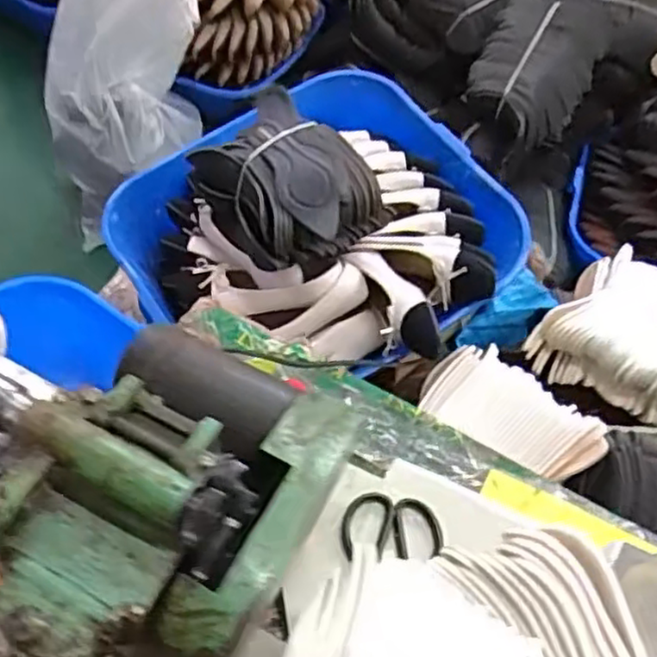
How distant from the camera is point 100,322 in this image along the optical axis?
3.481ft

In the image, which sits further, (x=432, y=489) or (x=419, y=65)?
(x=419, y=65)

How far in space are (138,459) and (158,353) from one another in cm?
15.7

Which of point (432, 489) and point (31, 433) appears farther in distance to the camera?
point (432, 489)

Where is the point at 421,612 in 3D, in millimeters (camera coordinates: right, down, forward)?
(64, 211, 495)

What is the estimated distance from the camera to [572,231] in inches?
73.98

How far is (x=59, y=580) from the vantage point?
0.416 meters

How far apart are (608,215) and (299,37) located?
3.054 feet

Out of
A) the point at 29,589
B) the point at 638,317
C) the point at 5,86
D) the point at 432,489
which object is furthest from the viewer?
the point at 5,86

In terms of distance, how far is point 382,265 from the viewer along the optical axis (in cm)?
110.6

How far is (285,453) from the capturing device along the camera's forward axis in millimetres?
510

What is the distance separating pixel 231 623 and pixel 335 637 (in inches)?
3.66

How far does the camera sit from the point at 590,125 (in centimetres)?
196.6

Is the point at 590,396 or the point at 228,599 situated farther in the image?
the point at 590,396

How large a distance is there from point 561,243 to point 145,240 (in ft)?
3.757

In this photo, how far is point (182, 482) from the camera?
430mm

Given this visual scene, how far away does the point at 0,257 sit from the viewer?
172.6 centimetres

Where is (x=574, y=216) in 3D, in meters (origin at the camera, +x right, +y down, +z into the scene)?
(0.592, -0.256, 1.907)

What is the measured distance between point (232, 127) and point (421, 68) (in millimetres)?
989

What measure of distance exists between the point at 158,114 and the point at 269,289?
34.68 inches

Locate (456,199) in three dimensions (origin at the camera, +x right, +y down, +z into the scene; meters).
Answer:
(0.188, -0.190, 1.174)

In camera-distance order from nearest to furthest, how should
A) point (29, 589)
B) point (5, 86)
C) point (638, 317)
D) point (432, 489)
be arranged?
point (29, 589) → point (432, 489) → point (638, 317) → point (5, 86)

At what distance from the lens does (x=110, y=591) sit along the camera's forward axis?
0.420 m
